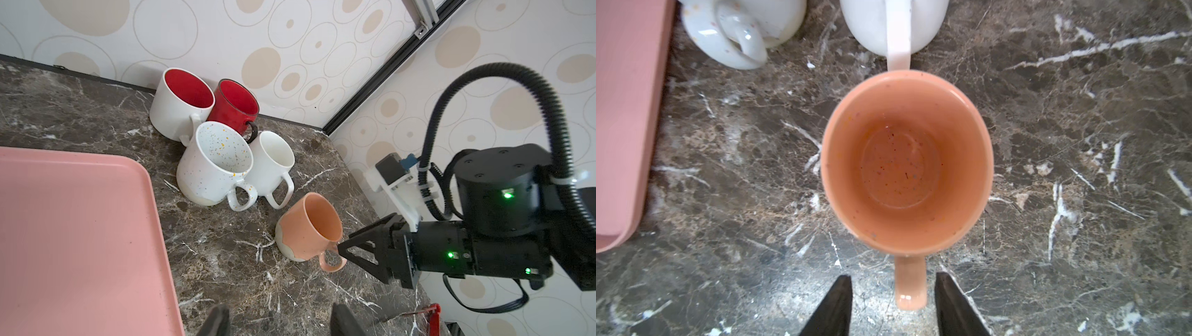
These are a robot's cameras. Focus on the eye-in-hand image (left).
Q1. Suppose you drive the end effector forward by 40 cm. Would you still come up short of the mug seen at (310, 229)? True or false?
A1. false

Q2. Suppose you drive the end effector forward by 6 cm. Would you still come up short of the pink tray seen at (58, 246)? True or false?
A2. true

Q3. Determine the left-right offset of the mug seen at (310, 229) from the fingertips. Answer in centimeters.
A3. right by 5.0 cm

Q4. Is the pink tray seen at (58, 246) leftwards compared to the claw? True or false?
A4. true

